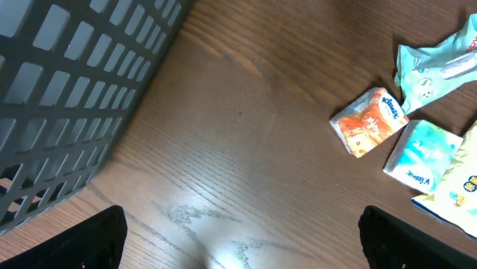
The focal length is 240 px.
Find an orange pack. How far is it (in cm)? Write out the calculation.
Position in the image: (371, 119)
Edge pixels: (342, 139), (396, 101)
Size in pixels = sqrt((396 - 342)**2 + (139 - 101)**2) = 66 px
Physical size ~ 7.5 cm
Depth = focal length * physical size / size in pixels = 240 * 7.5 / 66 = 27.3 cm
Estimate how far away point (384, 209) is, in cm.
30.8
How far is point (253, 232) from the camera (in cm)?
32.1
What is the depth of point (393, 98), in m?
0.276
